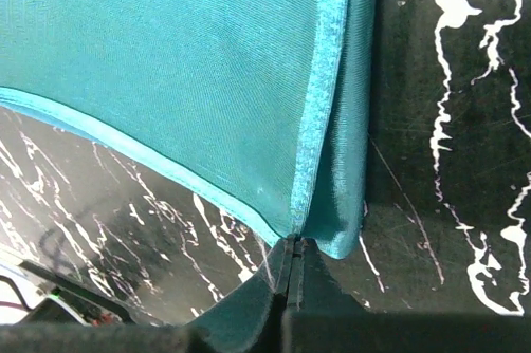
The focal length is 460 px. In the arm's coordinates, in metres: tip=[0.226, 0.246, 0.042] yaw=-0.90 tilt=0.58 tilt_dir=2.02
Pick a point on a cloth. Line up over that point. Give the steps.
Cloth: pixel (176, 43)
Spot straight below the gripper: (315, 222)
Gap right in the image ≈ -0.062 m
Gap up in the image ≈ 0.046 m
Image right, in the arm's axes = (cos(yaw), sin(yaw)) = (cos(-0.90), sin(-0.90)) = (0.622, -0.783)
Image up, in the arm's axes = (-sin(yaw), cos(yaw)) = (0.783, 0.622)
Move = gap right * image right + gap up * image up = -0.062 * (0.622, -0.783) + 0.046 * (0.783, 0.622) = (-0.003, 0.077) m
New position = tip + move = (0.226, 0.246) + (-0.003, 0.077) = (0.223, 0.323) m
Distance to move = sqrt((-0.003)^2 + 0.077^2) = 0.077 m
Lined up before the move (within 0.02 m)? 0.077 >= 0.02, so no
